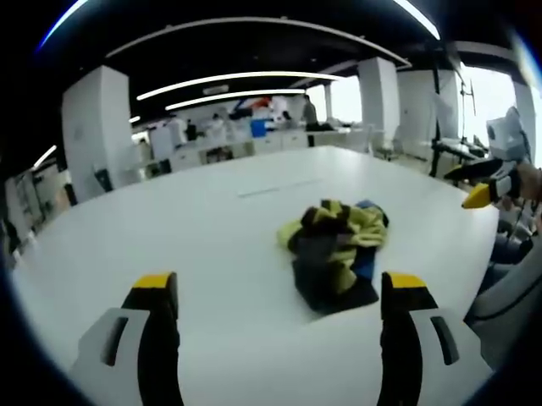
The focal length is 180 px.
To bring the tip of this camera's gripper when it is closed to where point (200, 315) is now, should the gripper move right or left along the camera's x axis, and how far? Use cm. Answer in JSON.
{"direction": "left", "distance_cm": 10.1}

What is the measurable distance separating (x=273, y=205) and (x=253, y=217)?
0.236 feet

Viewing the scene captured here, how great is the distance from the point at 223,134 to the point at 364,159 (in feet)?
6.433

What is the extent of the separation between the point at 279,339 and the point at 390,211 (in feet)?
1.211

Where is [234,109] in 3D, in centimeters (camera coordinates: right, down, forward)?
(-156.4, -322.8, 580.1)

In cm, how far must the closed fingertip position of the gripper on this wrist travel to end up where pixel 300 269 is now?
10.8

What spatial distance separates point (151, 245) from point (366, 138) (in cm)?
279.3

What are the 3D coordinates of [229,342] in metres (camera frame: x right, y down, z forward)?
(-0.056, 0.167, 0.155)

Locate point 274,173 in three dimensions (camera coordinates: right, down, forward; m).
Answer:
(-0.011, -0.103, 0.733)

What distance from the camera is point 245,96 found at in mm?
5884

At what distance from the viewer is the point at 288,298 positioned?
0.214 metres

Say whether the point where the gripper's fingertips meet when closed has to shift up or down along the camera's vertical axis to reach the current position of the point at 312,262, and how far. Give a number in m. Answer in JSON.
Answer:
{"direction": "down", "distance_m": 0.030}

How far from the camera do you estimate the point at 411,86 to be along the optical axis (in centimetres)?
309.4

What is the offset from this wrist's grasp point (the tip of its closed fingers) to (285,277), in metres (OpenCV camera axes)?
(0.015, 0.065, 0.125)

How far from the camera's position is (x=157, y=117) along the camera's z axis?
4943 millimetres

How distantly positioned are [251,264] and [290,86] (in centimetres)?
732.1

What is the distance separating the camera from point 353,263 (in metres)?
0.229

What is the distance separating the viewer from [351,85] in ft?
14.658

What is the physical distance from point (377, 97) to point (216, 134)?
379.3cm

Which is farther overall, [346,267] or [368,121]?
[368,121]

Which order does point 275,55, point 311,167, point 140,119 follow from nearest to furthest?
1. point 311,167
2. point 275,55
3. point 140,119

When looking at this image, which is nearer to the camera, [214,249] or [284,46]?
[214,249]

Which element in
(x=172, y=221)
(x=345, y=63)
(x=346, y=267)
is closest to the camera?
(x=346, y=267)

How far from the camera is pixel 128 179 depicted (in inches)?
79.32

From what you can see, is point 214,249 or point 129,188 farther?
point 129,188

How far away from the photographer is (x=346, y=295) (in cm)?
20.1

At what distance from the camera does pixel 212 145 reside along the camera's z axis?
2226mm
